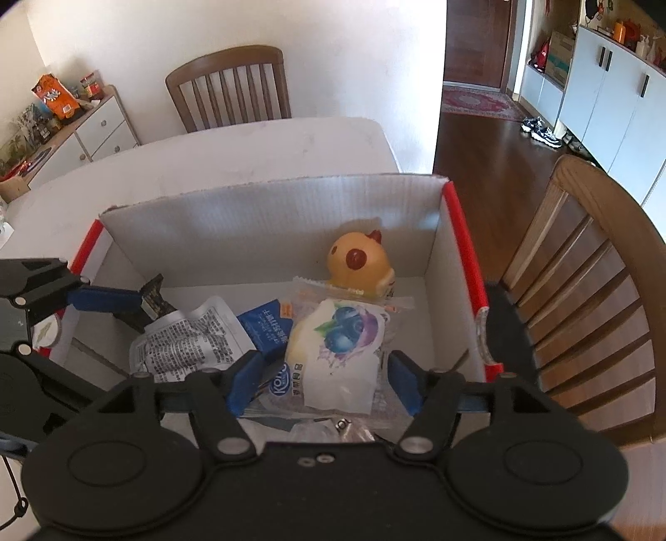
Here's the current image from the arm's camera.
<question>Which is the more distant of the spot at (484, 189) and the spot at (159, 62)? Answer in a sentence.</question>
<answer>As for the spot at (484, 189) and the spot at (159, 62), the farther away is the spot at (484, 189).</answer>
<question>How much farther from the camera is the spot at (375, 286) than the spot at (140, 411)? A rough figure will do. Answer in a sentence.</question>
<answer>Measured from the camera, the spot at (375, 286) sits behind the spot at (140, 411) by 0.14 m.</answer>
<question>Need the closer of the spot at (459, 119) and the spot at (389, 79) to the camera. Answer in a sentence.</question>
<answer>Weighing the spot at (459, 119) against the spot at (389, 79) for camera distance, the nearer is the spot at (389, 79).</answer>
